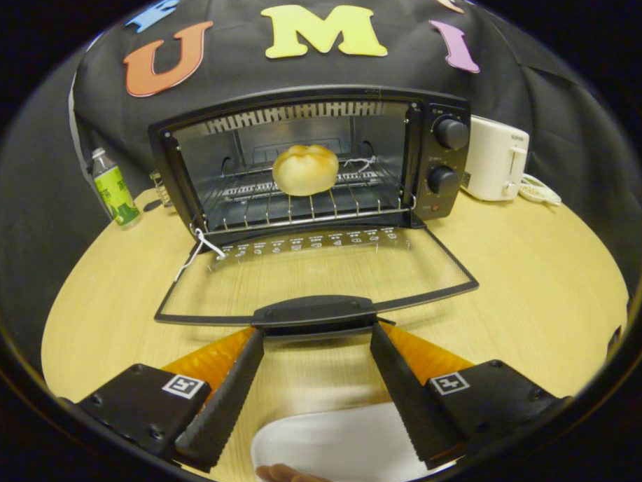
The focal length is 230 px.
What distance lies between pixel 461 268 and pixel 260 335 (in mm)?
215

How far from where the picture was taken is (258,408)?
12.2 centimetres

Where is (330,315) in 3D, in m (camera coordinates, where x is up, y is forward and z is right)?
(-0.056, 0.142, 0.006)

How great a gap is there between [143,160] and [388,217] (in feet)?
2.27

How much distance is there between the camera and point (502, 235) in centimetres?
26.6

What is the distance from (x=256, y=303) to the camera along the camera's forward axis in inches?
8.34

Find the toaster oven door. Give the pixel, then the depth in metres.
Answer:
[318,275], 0.241 metres

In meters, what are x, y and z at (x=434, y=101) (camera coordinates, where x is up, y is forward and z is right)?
(0.157, 0.162, 0.111)

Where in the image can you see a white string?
(213, 247)

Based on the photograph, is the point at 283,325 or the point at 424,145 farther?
the point at 424,145

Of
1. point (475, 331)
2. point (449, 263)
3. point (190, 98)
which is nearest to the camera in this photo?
point (475, 331)

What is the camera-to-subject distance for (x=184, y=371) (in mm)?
75

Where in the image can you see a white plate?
(339, 443)

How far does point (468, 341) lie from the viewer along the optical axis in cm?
15.5

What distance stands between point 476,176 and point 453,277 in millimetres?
225

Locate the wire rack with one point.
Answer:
(297,205)

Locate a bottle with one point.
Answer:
(115,188)

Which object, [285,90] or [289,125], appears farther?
[289,125]

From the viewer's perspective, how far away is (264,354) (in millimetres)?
166

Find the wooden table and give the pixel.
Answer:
(535, 279)

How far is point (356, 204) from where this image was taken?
272 millimetres

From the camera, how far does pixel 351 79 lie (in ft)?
1.46

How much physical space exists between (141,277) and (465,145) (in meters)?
0.45
